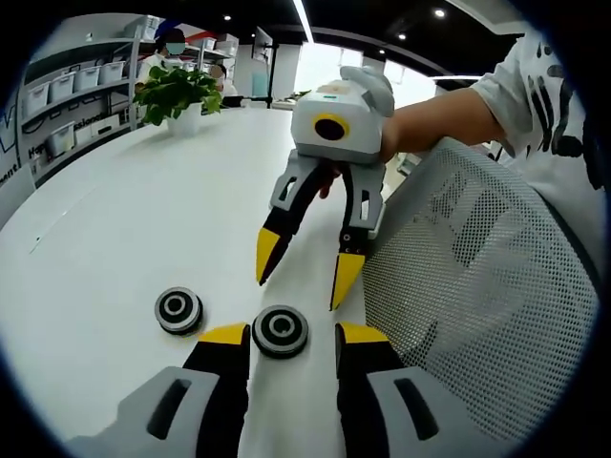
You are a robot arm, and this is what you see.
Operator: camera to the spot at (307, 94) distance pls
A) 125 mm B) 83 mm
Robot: A)
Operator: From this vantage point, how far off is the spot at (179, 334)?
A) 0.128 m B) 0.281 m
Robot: A)
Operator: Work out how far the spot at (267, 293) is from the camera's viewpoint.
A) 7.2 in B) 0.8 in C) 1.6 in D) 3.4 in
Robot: A)
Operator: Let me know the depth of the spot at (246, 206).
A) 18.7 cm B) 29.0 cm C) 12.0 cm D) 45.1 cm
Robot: B)
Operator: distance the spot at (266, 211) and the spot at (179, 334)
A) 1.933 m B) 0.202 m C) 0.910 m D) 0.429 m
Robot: B)
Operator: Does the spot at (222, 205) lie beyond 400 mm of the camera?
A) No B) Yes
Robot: A)
